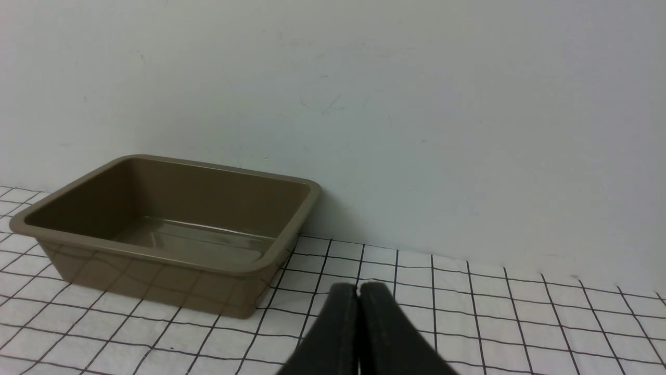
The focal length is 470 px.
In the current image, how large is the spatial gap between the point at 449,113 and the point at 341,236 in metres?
0.239

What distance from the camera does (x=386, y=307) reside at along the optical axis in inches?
3.95

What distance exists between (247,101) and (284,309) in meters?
0.276

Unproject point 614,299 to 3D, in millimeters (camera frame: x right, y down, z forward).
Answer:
(345, 132, 604)

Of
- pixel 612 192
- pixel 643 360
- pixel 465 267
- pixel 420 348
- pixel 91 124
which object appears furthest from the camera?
pixel 91 124

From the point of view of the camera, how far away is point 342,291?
0.359 ft

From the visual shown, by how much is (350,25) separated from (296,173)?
214 mm

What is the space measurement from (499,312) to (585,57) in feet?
1.003

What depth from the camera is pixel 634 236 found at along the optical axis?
1.959 ft

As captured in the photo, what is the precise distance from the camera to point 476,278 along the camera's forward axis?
62.9 centimetres

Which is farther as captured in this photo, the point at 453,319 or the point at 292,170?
the point at 292,170

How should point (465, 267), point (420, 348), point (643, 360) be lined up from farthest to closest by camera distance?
point (465, 267) → point (643, 360) → point (420, 348)

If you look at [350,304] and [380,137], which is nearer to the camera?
[350,304]

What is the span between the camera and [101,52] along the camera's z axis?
0.644 meters

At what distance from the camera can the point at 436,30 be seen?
0.539m

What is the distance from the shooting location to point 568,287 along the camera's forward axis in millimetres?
623

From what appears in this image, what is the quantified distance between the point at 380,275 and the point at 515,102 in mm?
272

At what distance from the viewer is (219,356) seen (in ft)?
1.573

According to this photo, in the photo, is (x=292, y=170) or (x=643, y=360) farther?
(x=292, y=170)

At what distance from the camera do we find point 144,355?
0.474m

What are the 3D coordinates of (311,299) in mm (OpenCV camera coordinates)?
(-38, 125, 570)

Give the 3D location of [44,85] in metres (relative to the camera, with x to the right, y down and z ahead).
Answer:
(-0.434, -0.161, 0.689)

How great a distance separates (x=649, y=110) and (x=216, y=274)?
1.656ft
